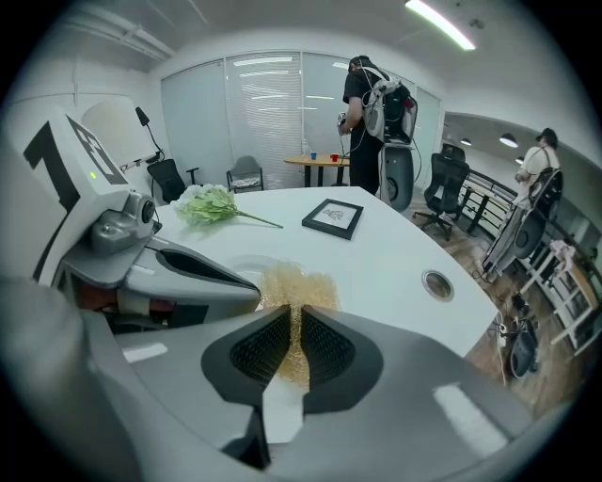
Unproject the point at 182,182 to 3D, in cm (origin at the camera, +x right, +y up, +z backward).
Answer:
(-186.0, 87.1, -181.6)

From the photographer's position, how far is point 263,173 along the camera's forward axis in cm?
209.9

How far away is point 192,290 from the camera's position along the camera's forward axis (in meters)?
0.07

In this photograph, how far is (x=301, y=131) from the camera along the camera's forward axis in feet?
5.98

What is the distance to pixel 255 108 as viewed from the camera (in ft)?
5.14

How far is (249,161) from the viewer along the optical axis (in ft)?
6.23

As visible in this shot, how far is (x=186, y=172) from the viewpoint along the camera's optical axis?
186.7 centimetres

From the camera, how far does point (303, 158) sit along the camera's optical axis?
143.9cm

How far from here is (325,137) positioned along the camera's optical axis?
190.4 centimetres

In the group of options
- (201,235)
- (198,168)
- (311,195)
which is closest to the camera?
(201,235)

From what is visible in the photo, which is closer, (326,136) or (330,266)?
(330,266)

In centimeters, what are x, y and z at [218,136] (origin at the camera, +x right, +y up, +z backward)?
(-120.2, 149.7, -168.9)

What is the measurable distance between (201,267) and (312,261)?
0.523ft

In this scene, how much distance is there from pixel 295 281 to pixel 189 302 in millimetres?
81

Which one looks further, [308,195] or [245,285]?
[308,195]

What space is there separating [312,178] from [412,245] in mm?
1989

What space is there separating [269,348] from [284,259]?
6.37 inches
